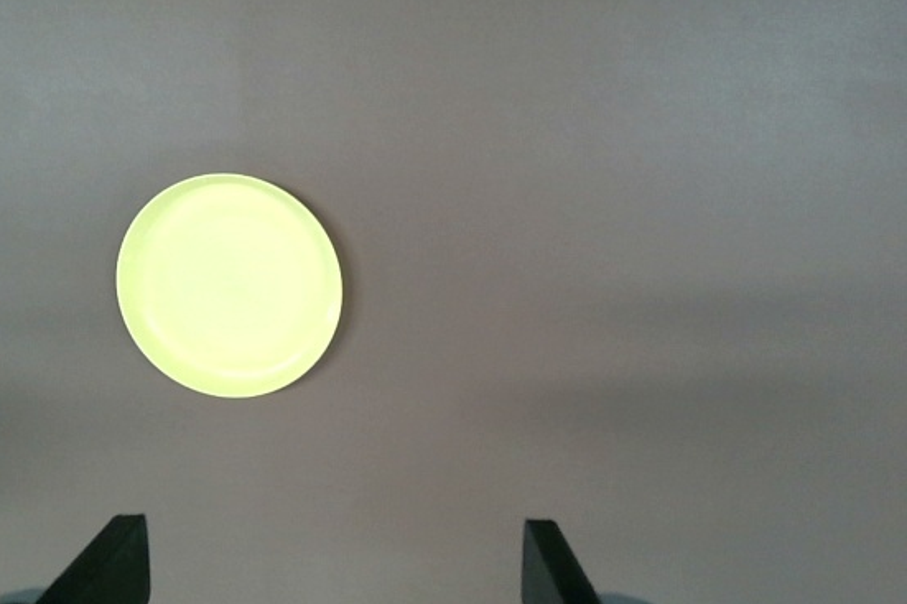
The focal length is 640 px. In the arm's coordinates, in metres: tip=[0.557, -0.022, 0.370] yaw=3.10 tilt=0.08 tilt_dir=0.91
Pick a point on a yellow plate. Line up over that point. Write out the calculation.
Yellow plate: pixel (229, 310)
Spot straight below the gripper: (388, 293)
Gap right in the picture ~ -0.133 m
Gap up in the picture ~ -0.012 m
Picture right, in the arm's axes = (cos(yaw), sin(yaw)) = (cos(3.10), sin(3.10)) = (-0.999, 0.042)
Picture up, in the arm's axes = (-sin(yaw), cos(yaw)) = (-0.042, -0.999)
Move = gap right * picture right + gap up * picture up = -0.133 * (-0.999, 0.042) + (-0.012) * (-0.042, -0.999) = (0.133, 0.006) m
Goal = tip + move = (0.557, -0.022) + (0.133, 0.006) = (0.690, -0.016) m
Length of the move = sqrt(0.133**2 + 0.006**2) = 0.133 m
Lined up before the move (within 0.02 m)? 0.133 >= 0.02, so no
